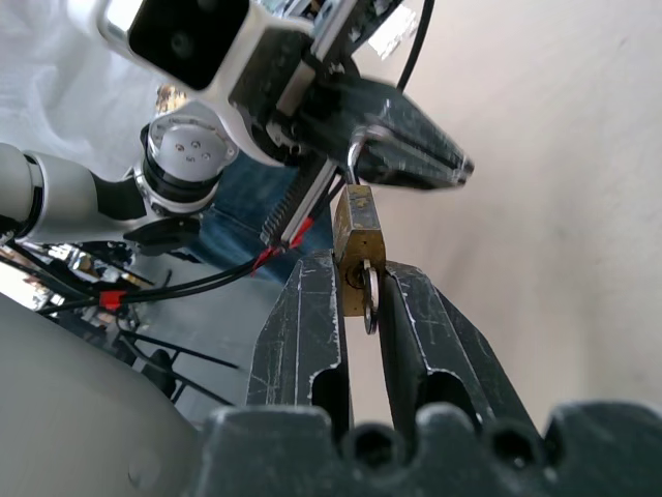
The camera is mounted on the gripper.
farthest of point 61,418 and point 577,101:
point 577,101
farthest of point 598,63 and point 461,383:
point 598,63
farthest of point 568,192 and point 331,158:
point 568,192
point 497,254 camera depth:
0.220 metres
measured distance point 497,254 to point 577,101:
0.101 metres
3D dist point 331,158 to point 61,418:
0.175 metres
